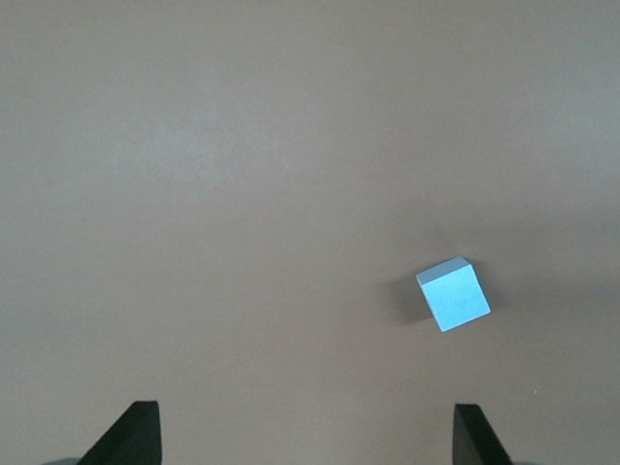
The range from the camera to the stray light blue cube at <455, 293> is 54.7cm.
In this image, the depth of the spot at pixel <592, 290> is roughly 59.0cm.
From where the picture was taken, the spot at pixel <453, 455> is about 14.8cm away.
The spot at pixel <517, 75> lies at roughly 57.3cm from the camera.
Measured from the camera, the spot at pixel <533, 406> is 61.4cm away.
